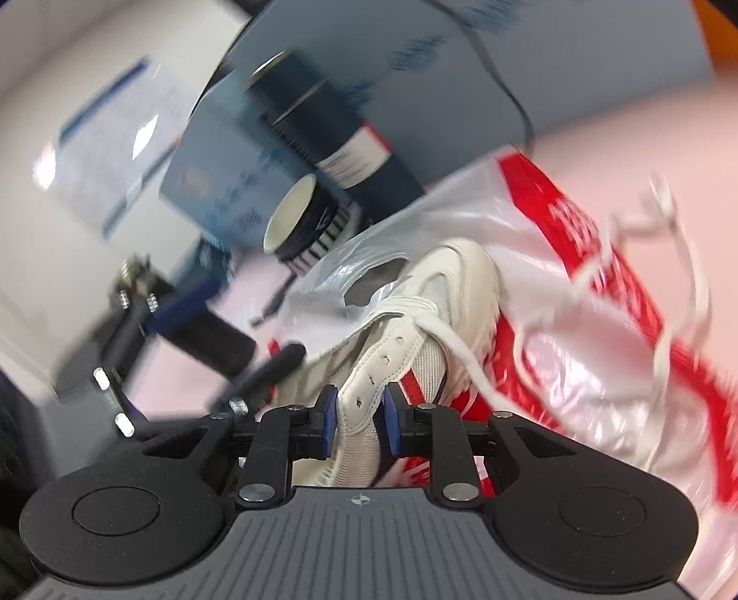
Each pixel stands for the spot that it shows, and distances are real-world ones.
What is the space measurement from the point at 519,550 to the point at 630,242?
8.92 inches

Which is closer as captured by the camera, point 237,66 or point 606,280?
point 606,280

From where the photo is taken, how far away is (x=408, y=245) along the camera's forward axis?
29.9 cm

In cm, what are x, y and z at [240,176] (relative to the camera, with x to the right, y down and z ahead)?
(-21.3, -20.9, 52.8)

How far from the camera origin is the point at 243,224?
0.701 meters

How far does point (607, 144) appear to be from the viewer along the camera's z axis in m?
0.240

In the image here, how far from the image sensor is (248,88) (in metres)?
0.263

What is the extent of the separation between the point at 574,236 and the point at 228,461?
229 mm

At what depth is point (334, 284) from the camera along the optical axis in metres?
0.314

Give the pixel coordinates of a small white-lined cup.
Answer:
[294,218]

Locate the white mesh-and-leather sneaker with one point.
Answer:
(414, 313)

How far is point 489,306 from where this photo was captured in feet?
0.692

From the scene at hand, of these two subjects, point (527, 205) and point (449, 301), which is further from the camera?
point (527, 205)

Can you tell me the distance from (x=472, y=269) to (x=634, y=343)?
11.1 centimetres

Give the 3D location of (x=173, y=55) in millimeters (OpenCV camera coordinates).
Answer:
(-1495, -1920, 1873)

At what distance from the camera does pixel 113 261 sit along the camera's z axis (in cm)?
169.7

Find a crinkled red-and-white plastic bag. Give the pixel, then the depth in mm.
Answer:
(601, 325), 153 mm

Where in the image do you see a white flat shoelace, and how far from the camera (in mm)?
(466, 362), 186 mm

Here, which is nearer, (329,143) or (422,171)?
(329,143)

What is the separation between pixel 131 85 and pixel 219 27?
39.57 inches

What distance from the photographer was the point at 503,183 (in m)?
0.259
